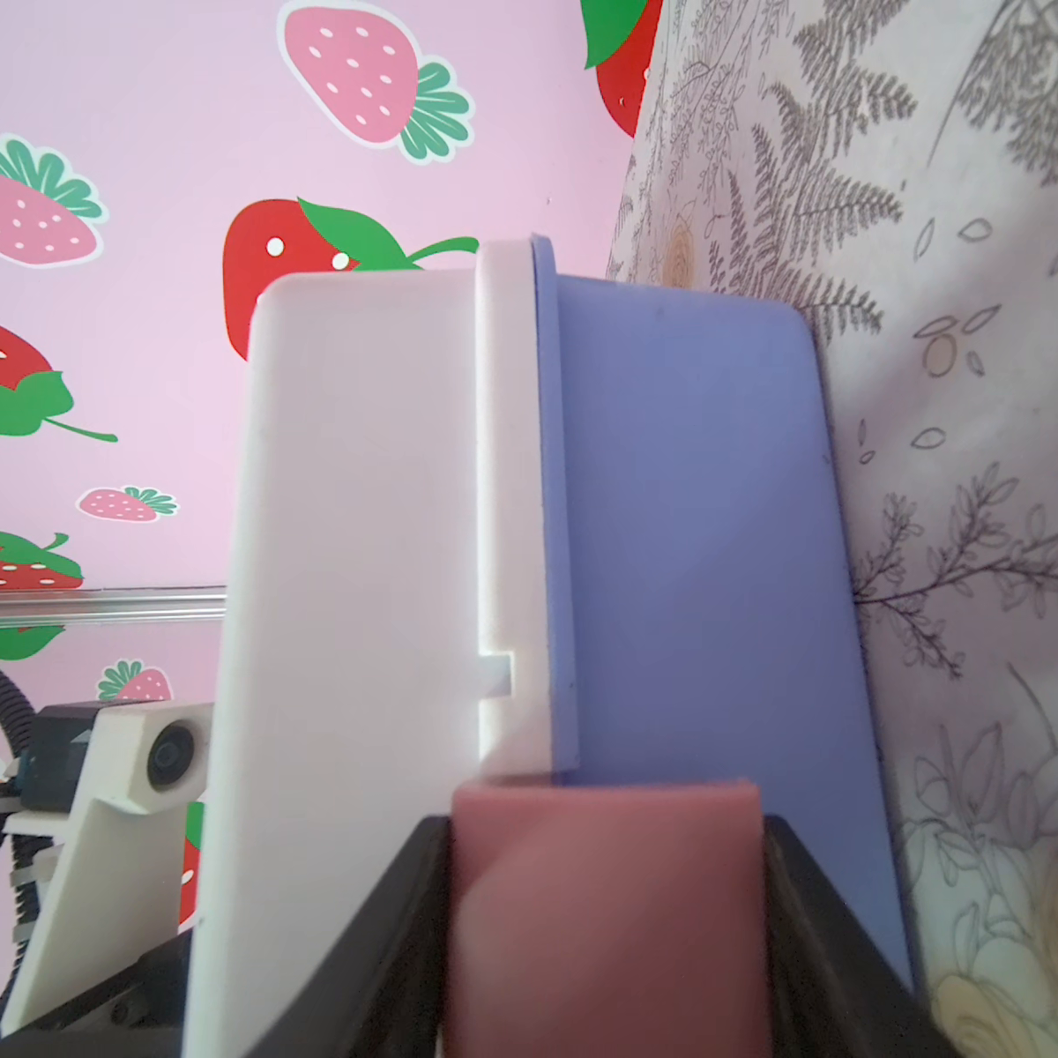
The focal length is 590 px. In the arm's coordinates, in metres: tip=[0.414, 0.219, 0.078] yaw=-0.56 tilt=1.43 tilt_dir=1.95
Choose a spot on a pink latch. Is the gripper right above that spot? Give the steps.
Pink latch: pixel (605, 915)
Spot straight below the gripper: (603, 854)
Error right in the picture: about 0.009 m
Error up in the picture: about -0.005 m
Picture right, in the arm's axes = (cos(yaw), sin(yaw)) = (cos(-0.56), sin(-0.56)) = (0.847, -0.531)
Picture up, in the arm's axes = (-sin(yaw), cos(yaw)) = (0.531, 0.847)
Move = error right * picture right + error up * picture up = 0.009 * (0.847, -0.531) + (-0.005) * (0.531, 0.847) = (0.005, -0.009) m
Goal = tip + move = (0.414, 0.219) + (0.005, -0.009) = (0.419, 0.210) m
Length of the move = sqrt(0.005^2 + (-0.009)^2) = 0.010 m
Lined up (within 0.02 m)? 0.010 < 0.02, so yes
